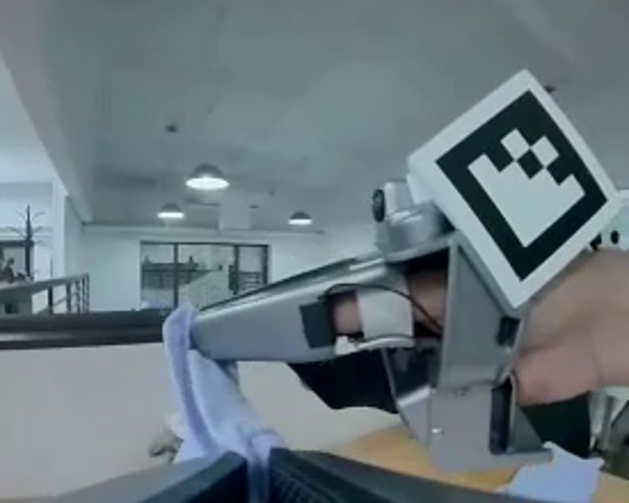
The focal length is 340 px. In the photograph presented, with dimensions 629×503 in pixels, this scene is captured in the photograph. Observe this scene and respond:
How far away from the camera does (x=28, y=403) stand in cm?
33.6

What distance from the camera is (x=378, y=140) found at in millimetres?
6095

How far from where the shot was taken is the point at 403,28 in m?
3.372

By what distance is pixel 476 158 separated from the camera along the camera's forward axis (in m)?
0.125

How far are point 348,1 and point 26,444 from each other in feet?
12.517

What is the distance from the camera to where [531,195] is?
0.405ft

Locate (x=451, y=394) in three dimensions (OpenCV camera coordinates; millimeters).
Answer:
(59, 58, 136)

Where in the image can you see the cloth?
[209, 392]

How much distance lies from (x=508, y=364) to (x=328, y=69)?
4.553 m

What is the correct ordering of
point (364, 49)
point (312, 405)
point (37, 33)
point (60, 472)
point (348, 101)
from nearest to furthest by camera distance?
point (60, 472) → point (312, 405) → point (37, 33) → point (364, 49) → point (348, 101)

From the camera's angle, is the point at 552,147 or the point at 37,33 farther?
the point at 37,33

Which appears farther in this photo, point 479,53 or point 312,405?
point 479,53

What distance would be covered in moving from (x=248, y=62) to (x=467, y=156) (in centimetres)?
432.3

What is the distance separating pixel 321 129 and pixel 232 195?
231.1 centimetres

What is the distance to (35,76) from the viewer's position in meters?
1.414

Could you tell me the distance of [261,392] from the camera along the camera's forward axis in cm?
53.7

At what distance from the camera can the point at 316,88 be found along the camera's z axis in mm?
4448

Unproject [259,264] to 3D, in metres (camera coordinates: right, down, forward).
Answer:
(-1.181, 0.266, 7.436)
